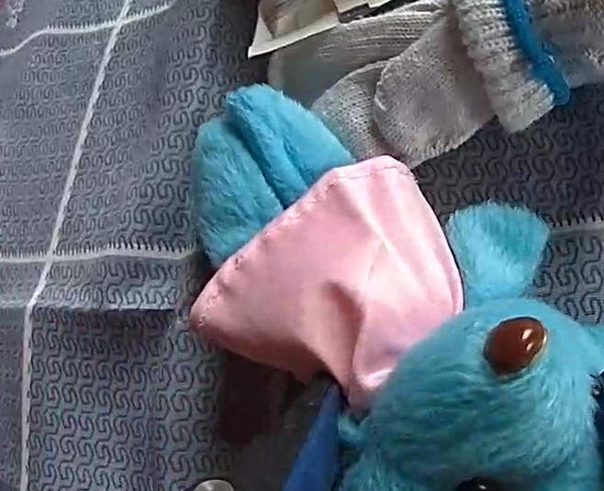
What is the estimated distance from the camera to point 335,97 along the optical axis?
0.162 meters

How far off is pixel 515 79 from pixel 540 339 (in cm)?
7.4

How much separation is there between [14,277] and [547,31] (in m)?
0.207

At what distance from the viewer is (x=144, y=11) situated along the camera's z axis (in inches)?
8.81

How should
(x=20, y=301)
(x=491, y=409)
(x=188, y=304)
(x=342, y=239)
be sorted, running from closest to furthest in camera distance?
1. (x=491, y=409)
2. (x=342, y=239)
3. (x=188, y=304)
4. (x=20, y=301)

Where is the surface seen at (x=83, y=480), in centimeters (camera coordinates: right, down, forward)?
(-8.0, 7.8, 17.3)

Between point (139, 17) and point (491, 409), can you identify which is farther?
point (139, 17)

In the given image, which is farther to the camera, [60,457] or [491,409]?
[60,457]

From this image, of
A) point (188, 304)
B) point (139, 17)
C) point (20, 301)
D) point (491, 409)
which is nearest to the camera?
point (491, 409)

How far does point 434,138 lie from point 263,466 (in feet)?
0.328

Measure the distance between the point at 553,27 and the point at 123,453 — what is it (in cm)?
17.9

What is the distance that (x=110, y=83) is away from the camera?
21.8 centimetres

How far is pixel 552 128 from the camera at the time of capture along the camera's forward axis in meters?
0.156

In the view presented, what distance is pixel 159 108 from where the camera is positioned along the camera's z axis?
202mm

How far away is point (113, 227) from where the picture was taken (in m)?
0.194

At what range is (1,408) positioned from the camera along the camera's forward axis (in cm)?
19.2

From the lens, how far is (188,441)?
0.539 feet

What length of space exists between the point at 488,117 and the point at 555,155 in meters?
0.028

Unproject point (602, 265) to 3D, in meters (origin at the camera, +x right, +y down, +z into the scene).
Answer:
(0.082, 0.006, 0.140)

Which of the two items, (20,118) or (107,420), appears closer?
(107,420)

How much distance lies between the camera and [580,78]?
131 millimetres

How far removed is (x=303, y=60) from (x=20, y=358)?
149mm

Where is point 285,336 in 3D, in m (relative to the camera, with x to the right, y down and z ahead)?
(-0.004, 0.020, 0.123)
